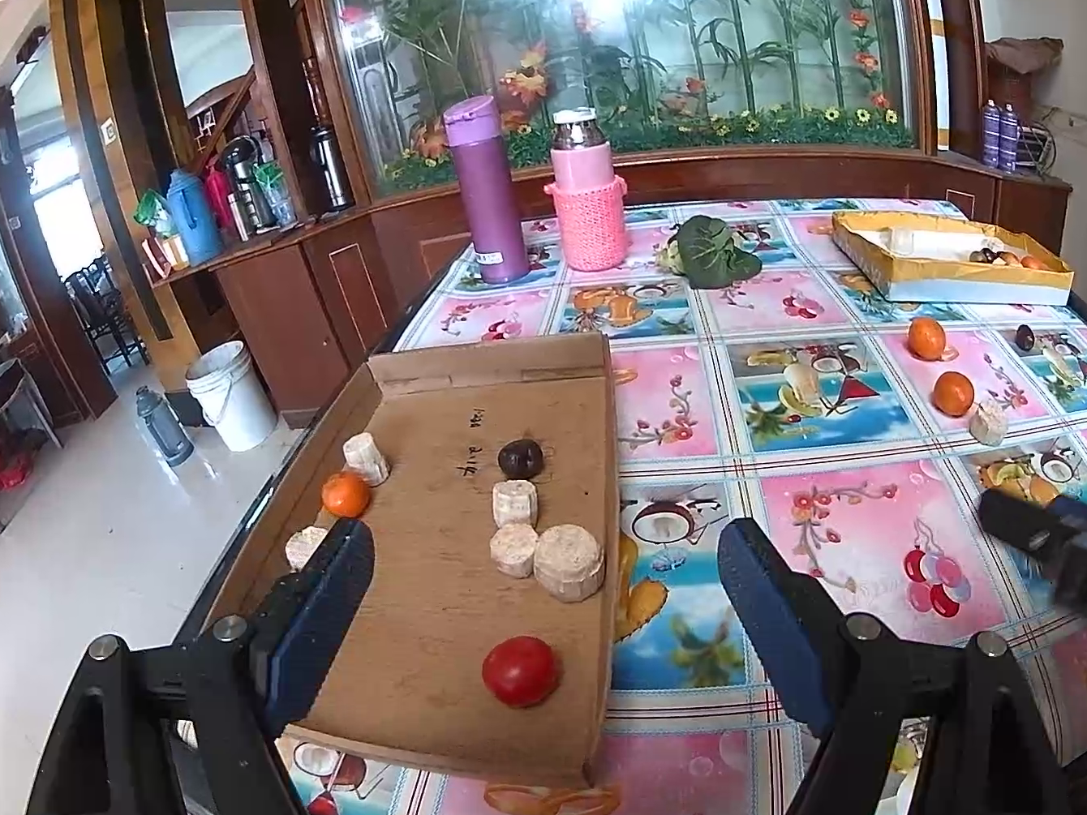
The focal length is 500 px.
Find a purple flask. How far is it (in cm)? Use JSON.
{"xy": [484, 199], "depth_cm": 54.1}
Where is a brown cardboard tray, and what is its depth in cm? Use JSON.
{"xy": [418, 660], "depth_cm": 21.0}
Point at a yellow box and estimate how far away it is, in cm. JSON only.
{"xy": [945, 262], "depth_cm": 35.5}
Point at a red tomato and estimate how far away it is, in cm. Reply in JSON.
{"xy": [521, 669], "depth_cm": 17.7}
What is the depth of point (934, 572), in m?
0.18
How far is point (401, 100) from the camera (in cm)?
131.3
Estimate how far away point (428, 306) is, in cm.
54.9
